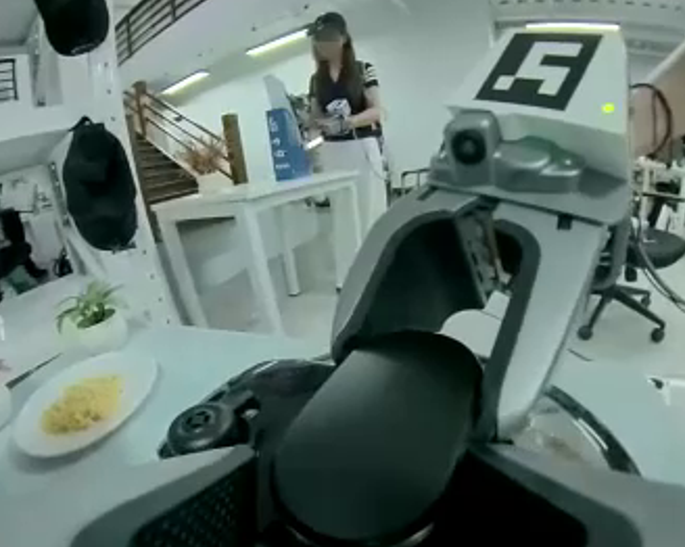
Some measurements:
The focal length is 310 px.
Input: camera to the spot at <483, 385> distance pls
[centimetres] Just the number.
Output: 9.4
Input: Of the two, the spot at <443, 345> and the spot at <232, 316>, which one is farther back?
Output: spot at <232, 316>
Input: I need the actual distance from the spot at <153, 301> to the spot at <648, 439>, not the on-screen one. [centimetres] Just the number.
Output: 87.3
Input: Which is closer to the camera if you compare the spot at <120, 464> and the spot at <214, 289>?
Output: spot at <120, 464>
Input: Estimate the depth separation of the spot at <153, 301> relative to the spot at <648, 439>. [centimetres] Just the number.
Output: 57.5
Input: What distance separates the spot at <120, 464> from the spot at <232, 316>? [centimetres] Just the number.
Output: 168.5
